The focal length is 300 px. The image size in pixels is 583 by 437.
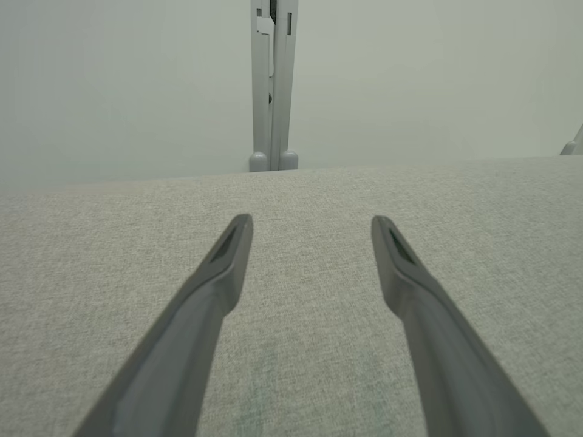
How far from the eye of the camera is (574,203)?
287 millimetres

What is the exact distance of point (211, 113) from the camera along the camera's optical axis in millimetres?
561

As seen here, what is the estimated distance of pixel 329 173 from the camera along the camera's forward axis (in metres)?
0.313

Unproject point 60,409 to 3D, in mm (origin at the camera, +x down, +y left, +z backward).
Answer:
(78, 94, -121)

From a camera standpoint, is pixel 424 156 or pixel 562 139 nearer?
pixel 424 156

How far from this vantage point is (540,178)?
1.108 feet

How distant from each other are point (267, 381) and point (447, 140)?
0.796 metres

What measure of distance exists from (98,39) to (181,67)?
0.125 m

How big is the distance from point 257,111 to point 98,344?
0.520 m

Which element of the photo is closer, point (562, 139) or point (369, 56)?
point (369, 56)

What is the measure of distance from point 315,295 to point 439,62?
66.3 centimetres

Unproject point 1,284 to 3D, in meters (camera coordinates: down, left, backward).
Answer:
(0.038, 0.167, -0.169)

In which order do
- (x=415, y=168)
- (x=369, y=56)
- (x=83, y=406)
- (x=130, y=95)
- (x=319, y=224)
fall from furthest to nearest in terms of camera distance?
(x=369, y=56) > (x=130, y=95) > (x=415, y=168) > (x=319, y=224) > (x=83, y=406)

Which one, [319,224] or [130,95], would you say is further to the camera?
[130,95]

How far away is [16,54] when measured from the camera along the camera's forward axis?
43.1 centimetres

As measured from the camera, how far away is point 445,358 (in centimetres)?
5.8

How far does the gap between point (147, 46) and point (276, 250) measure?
1.520ft

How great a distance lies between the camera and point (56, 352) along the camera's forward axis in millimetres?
139

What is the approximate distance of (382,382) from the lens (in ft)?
0.445

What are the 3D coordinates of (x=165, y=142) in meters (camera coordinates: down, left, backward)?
(-0.148, 0.241, -0.571)

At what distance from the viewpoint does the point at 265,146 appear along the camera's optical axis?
2.085 feet

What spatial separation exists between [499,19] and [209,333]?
0.833 metres

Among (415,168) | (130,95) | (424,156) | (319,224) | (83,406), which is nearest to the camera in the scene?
(83,406)
